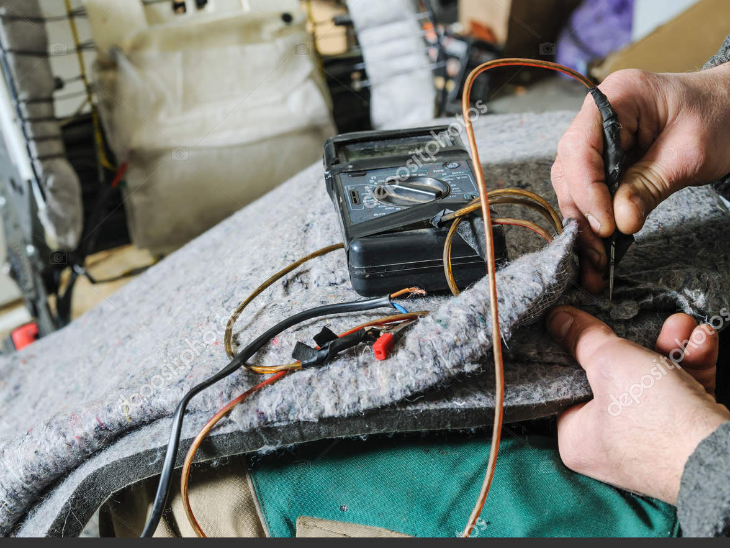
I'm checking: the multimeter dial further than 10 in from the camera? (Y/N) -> Y
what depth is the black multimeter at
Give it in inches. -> ~24 in
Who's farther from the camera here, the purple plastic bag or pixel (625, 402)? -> the purple plastic bag
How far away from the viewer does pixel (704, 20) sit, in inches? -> ~47 in
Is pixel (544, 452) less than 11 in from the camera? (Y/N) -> N
